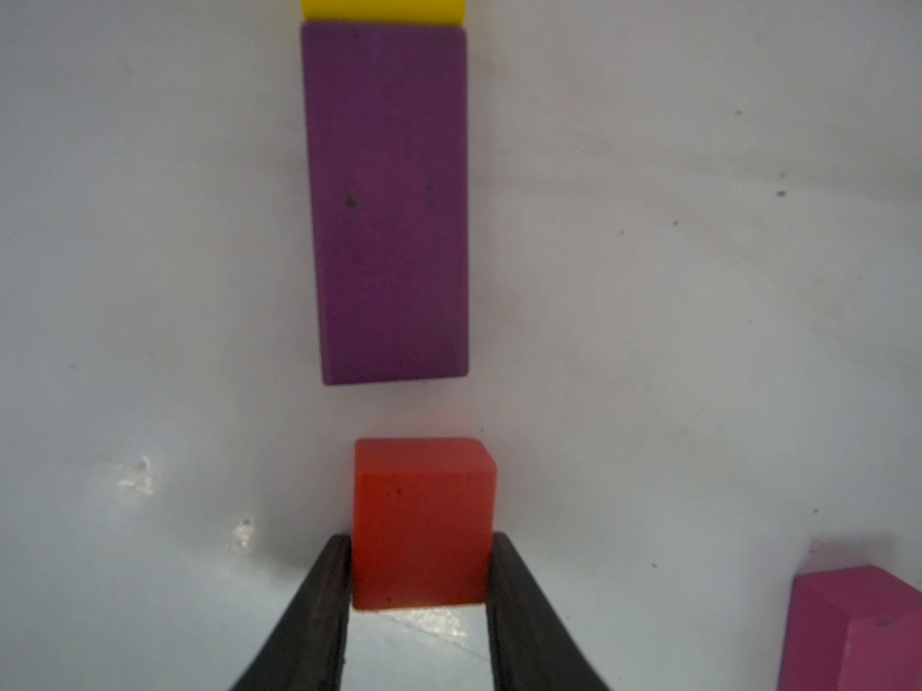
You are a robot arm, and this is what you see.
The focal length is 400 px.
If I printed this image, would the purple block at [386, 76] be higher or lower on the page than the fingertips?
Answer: higher
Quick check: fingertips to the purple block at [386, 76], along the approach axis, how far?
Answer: around 0.018 metres
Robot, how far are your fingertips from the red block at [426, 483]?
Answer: around 0.027 metres
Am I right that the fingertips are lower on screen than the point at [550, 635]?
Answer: no
